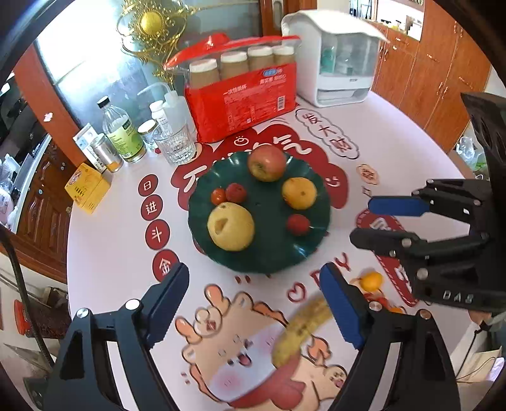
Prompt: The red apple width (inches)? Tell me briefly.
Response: Somewhere near 2.7 inches.

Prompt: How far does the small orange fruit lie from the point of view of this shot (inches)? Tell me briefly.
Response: Somewhere near 9.3 inches.

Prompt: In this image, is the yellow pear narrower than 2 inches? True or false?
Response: false

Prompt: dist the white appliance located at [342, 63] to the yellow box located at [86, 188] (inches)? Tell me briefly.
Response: ~29.5 inches

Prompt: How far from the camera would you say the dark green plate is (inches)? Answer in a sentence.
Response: It's roughly 11.6 inches from the lens.

